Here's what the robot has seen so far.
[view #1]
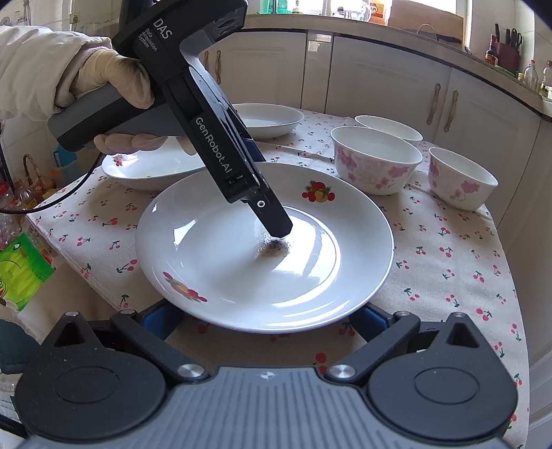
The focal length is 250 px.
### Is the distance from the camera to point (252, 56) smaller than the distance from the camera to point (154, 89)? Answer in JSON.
{"value": false}

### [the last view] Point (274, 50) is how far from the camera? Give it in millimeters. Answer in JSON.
{"value_mm": 709}

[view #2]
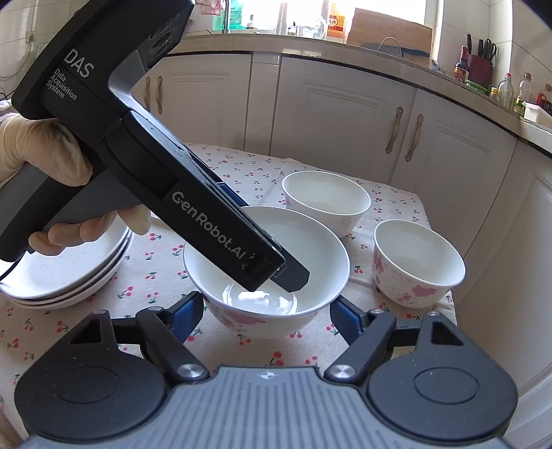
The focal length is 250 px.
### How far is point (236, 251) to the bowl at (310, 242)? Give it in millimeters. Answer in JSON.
{"value_mm": 103}

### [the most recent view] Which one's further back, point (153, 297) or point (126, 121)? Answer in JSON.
{"value": "point (153, 297)"}

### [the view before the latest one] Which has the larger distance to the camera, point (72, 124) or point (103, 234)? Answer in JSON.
{"value": "point (103, 234)"}

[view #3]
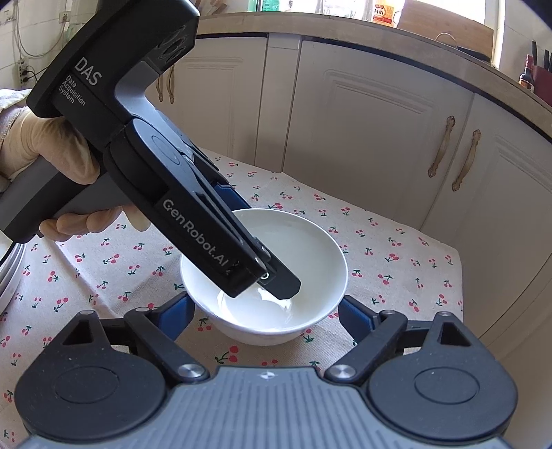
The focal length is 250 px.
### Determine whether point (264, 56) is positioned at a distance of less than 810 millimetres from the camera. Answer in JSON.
{"value": true}

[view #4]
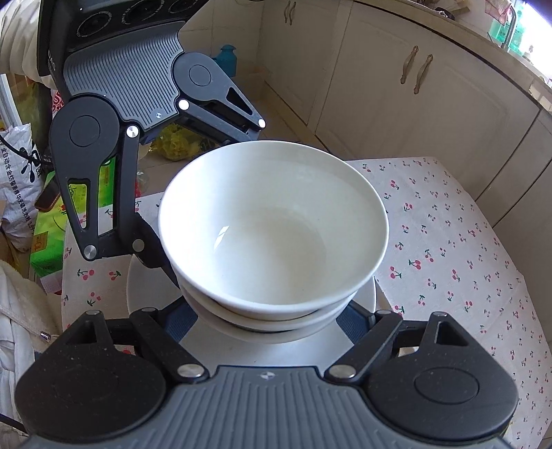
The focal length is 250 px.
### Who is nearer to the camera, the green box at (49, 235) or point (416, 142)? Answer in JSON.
{"value": "green box at (49, 235)"}

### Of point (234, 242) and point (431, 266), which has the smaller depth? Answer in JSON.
{"value": "point (234, 242)"}

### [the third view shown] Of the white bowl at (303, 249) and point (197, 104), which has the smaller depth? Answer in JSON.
{"value": "white bowl at (303, 249)"}

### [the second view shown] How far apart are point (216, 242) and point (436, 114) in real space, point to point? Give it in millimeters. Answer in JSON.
{"value_mm": 733}

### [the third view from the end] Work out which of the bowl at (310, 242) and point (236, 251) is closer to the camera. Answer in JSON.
{"value": "point (236, 251)"}

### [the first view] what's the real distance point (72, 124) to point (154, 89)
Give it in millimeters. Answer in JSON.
{"value_mm": 87}

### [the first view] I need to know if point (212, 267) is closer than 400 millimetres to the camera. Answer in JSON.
{"value": true}

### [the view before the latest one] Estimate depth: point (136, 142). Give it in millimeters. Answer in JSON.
{"value_mm": 80}

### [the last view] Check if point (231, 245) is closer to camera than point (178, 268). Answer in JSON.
{"value": false}

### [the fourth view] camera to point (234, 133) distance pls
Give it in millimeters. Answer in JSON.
{"value_mm": 168}

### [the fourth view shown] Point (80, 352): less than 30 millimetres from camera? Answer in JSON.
{"value": false}

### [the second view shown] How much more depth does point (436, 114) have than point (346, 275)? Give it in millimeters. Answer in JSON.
{"value_mm": 391}

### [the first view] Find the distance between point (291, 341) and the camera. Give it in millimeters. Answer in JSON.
{"value_mm": 138}

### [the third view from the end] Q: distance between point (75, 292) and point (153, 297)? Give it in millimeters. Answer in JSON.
{"value_mm": 75}

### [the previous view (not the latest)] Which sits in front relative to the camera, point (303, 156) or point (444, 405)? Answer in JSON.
{"value": "point (444, 405)"}

